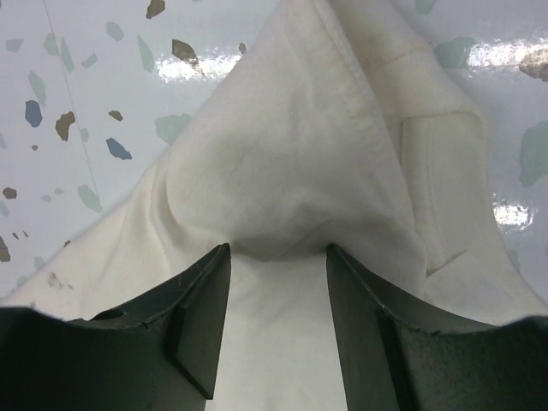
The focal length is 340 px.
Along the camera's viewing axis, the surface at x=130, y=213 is 18 cm out.
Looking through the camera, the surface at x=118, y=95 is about 16 cm away.
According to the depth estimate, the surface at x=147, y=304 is 8 cm from the camera.
